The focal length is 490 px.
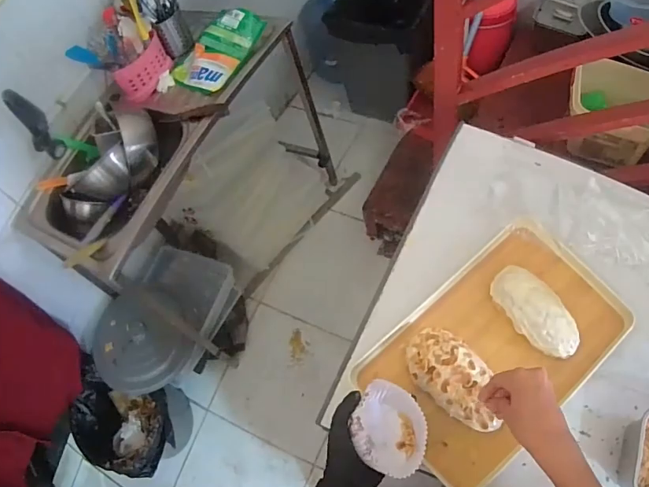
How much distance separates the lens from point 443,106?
2.692ft

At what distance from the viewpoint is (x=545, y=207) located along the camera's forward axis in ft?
2.15

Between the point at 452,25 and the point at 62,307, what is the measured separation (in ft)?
3.90

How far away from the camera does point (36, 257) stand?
1095mm

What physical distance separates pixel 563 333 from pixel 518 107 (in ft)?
3.54

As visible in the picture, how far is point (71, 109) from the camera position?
3.363 ft

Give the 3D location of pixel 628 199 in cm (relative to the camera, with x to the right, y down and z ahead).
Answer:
(46.5, -8.3, 64.6)

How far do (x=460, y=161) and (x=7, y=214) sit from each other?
0.99 meters

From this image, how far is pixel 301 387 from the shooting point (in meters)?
1.42

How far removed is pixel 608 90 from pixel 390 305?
2.328ft

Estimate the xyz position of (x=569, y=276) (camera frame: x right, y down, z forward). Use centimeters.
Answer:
(33.5, 4.0, 60.8)

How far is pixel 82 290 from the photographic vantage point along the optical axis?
1.27m

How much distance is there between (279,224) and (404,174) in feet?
1.37

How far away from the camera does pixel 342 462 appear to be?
47.0cm

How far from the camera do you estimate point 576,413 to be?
0.54 meters

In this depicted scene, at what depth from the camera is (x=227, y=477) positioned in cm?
132.0

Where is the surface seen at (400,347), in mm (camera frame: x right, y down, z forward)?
(99, 135, 616)
